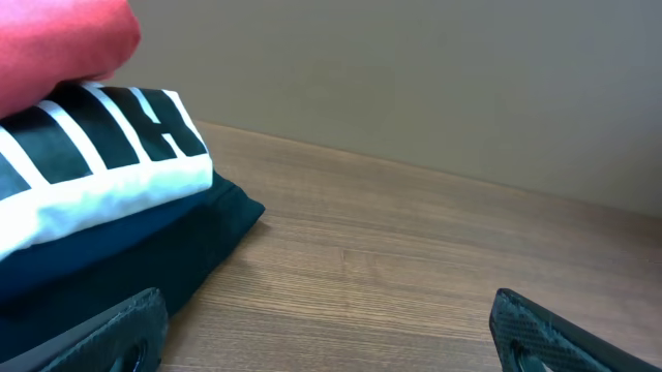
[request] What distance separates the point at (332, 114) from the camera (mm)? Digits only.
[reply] 591
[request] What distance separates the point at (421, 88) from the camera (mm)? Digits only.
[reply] 574
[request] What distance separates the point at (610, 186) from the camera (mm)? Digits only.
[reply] 701
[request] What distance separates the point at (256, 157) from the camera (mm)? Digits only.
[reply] 516
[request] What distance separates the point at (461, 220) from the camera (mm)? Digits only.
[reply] 510
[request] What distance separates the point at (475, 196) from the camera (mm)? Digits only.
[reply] 596
